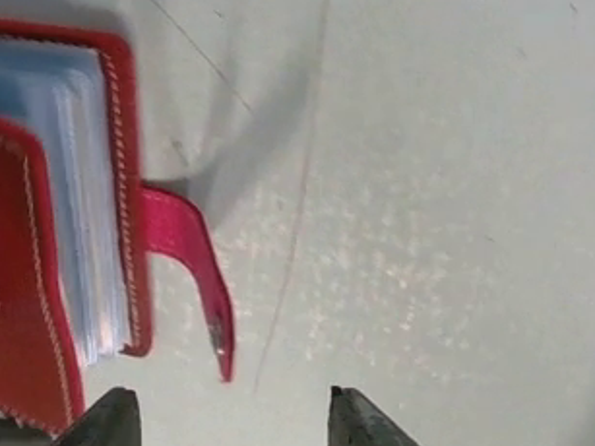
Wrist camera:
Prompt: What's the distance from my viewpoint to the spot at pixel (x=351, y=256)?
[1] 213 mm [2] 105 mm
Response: 1

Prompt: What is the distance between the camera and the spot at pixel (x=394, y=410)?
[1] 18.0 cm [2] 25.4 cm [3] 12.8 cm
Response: 2

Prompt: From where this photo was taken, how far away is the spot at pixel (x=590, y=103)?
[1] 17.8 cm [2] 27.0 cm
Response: 1

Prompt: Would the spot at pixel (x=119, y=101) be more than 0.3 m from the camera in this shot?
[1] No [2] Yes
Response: 1

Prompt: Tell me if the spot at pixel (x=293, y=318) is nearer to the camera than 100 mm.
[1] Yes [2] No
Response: 2

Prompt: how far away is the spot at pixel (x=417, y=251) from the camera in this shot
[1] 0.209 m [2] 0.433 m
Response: 1

